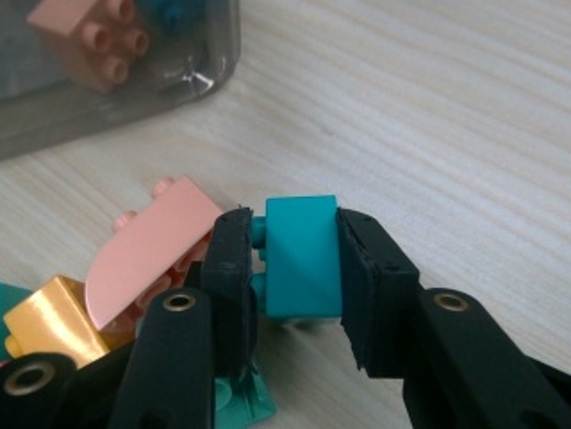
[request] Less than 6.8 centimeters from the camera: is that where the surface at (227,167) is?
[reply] No.
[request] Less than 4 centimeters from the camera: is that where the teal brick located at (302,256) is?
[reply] No.
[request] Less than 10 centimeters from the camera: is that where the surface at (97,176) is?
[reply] No.
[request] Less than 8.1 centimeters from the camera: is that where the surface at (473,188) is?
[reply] No.
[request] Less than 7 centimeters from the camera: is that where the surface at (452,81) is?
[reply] No.
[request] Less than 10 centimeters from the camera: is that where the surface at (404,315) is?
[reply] Yes.
